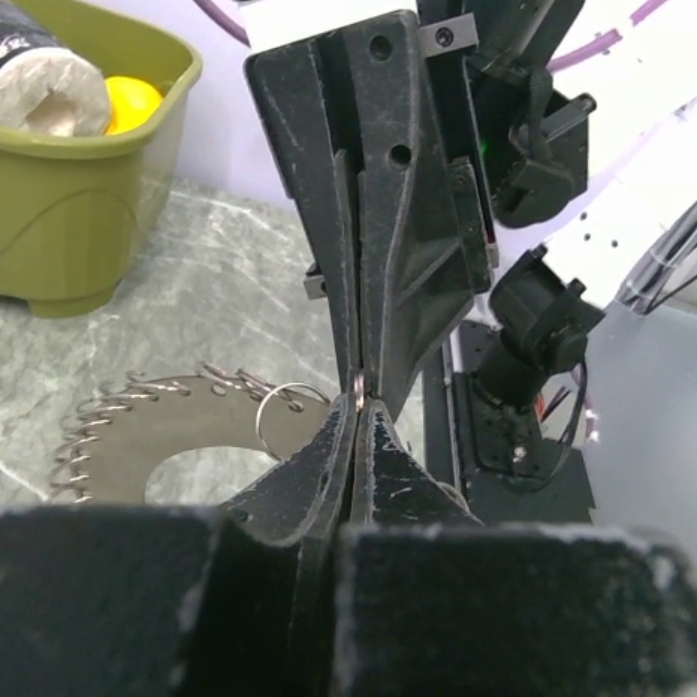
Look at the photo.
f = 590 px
Input: Need to know: does aligning with the green bin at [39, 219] require a leftward move of the jaws? Answer yes or no.
Output: Yes.
Input: Robot, how far forward along the approach axis is the green bin from your fingertips (centimeters)? Number only.
Output: 23.1
